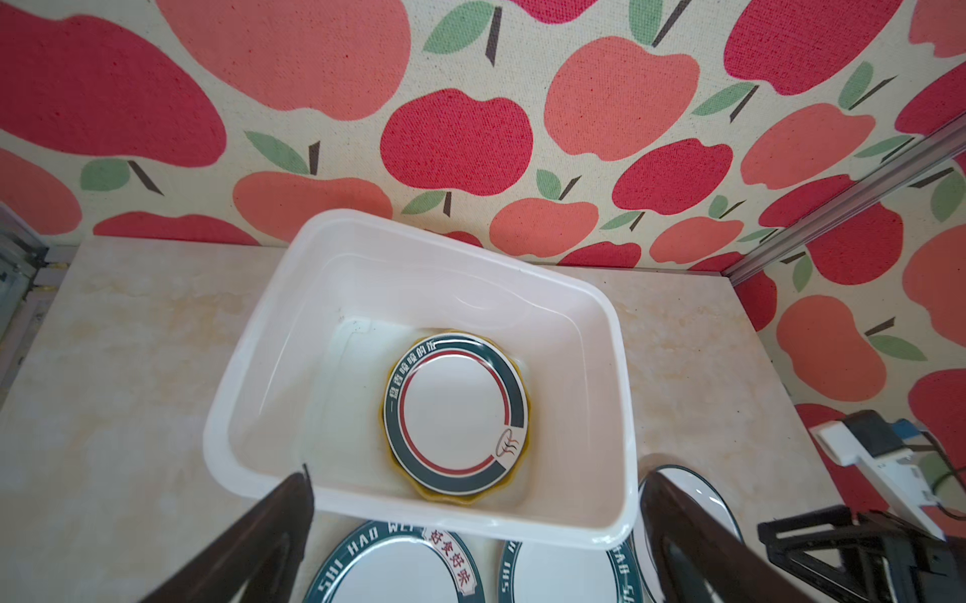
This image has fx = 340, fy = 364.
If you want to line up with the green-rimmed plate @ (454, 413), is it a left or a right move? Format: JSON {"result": "left"}
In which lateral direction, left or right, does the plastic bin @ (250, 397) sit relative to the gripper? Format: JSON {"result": "left"}
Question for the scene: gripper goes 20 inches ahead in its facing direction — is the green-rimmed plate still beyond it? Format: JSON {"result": false}
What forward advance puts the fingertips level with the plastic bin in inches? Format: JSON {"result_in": 5.1}
